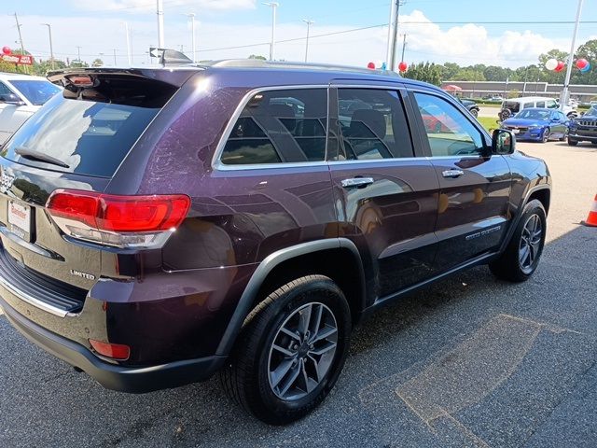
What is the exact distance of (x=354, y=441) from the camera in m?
2.47

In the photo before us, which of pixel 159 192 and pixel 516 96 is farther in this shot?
pixel 516 96

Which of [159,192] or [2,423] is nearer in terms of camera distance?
[159,192]

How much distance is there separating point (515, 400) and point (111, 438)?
2257mm

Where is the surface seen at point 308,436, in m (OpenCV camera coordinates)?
(0.05, 1.11, 2.52)

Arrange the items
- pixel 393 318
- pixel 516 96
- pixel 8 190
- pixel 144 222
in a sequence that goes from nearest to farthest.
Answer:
pixel 144 222 < pixel 8 190 < pixel 393 318 < pixel 516 96

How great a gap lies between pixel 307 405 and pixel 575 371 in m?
1.84

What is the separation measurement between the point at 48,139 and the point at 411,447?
7.91ft

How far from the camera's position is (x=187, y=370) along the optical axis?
2162mm

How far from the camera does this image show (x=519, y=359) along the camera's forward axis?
10.8 feet

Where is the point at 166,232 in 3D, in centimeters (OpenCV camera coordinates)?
(-54, 4, 198)

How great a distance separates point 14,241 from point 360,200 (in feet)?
5.96

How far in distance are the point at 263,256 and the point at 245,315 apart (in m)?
0.29

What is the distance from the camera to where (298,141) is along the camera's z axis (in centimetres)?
251

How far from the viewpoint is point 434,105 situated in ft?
11.8

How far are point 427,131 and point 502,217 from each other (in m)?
1.30

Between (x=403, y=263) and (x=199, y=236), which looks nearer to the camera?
(x=199, y=236)

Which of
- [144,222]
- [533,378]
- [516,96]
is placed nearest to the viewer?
[144,222]

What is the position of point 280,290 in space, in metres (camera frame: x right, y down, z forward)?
(-0.09, 0.33, 2.40)

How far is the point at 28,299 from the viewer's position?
2.29 meters

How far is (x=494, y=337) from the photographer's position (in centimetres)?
362

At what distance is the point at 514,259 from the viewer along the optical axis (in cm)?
450

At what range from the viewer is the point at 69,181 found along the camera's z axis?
209 cm
